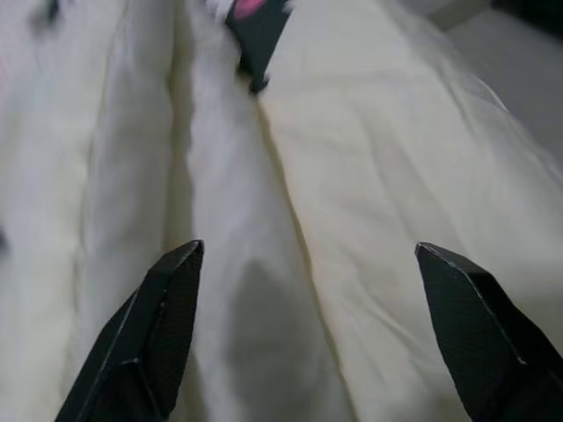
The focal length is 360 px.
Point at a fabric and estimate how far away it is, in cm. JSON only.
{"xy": [399, 151], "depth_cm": 18.1}
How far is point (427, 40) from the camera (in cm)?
22.2
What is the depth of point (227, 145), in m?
0.20
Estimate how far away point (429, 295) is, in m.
0.10
